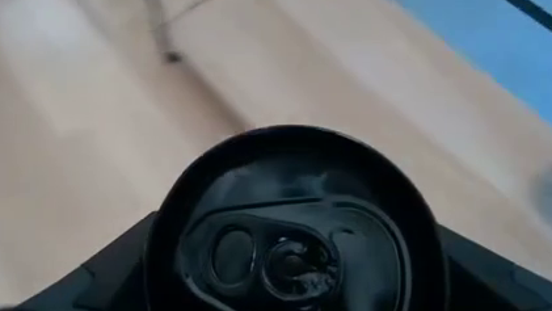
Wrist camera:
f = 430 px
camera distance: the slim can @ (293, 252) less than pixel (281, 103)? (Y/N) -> Y
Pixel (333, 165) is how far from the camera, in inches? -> 3.5 in
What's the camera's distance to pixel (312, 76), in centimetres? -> 38.4 cm
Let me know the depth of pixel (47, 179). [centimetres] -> 36.8 cm
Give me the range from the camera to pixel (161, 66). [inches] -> 17.0 in
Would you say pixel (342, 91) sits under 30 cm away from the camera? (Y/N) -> N
